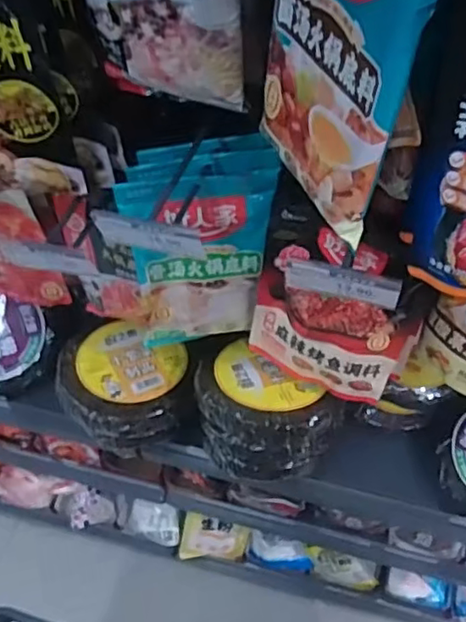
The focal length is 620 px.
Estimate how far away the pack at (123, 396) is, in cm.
93.2
